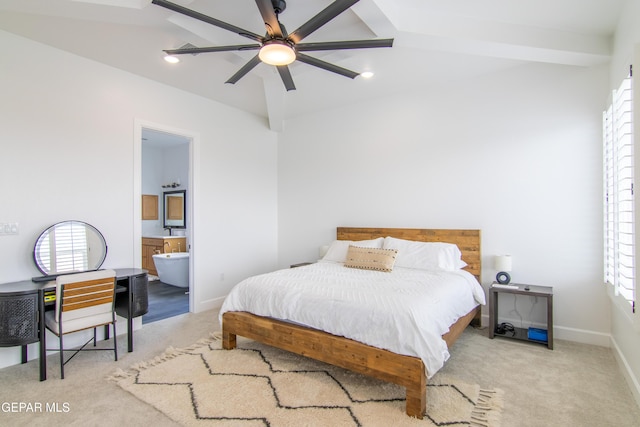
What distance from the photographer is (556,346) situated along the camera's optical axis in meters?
3.20

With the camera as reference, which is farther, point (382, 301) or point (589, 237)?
point (589, 237)

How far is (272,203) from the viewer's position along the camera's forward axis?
5633 millimetres

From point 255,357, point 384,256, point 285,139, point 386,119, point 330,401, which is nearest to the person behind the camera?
point 330,401

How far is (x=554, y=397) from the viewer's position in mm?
2311

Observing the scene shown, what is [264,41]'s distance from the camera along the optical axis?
2164 millimetres

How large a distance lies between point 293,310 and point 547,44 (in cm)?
320

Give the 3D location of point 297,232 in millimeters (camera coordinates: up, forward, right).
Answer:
(-316, 5461, -374)

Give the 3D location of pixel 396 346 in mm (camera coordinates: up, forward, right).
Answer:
(-865, 2137, 497)

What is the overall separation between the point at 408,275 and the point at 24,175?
3.74 metres

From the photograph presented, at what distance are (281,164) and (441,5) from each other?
3529mm

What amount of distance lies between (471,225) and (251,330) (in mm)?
2763

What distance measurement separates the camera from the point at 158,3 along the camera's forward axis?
1.98m

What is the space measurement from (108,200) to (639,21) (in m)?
4.76

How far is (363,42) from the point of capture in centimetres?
228

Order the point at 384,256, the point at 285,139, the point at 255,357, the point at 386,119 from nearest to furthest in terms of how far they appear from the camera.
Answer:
the point at 255,357, the point at 384,256, the point at 386,119, the point at 285,139

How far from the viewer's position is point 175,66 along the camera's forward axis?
3.62 meters

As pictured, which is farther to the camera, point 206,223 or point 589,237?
point 206,223

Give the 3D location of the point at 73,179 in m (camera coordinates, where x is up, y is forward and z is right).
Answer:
(0.34, 3.32, -2.49)

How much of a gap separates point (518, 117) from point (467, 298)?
82.9 inches

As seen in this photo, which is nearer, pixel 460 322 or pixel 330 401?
pixel 330 401

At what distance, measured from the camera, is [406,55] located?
3408 mm

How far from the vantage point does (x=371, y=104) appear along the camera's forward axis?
15.5 ft
